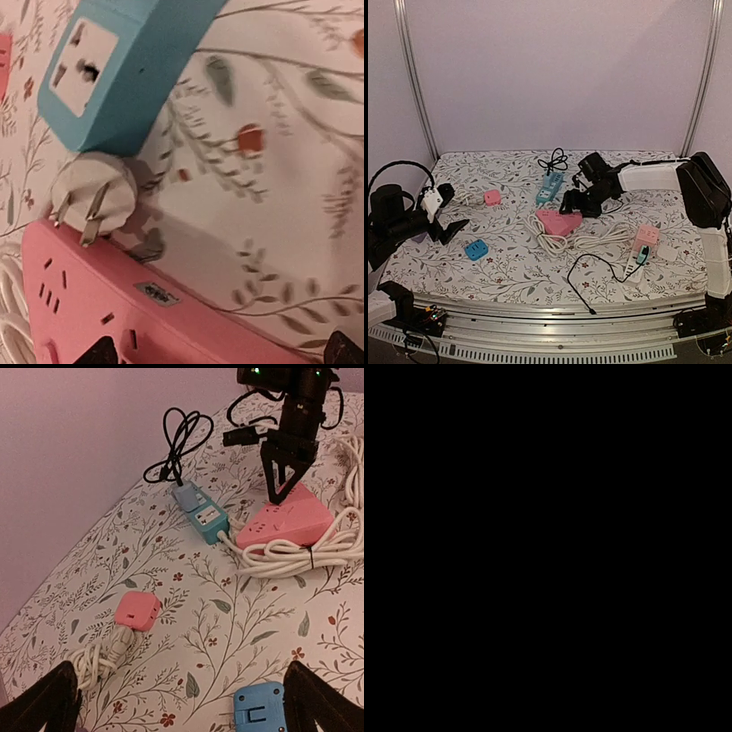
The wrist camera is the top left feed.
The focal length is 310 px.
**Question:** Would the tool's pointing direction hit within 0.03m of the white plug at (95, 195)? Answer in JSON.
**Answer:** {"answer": false}

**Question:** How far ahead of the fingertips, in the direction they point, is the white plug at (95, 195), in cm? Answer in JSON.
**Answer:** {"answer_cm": 4.0}

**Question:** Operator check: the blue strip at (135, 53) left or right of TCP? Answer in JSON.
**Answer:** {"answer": "left"}

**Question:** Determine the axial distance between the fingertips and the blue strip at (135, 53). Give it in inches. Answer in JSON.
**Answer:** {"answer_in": 1.9}

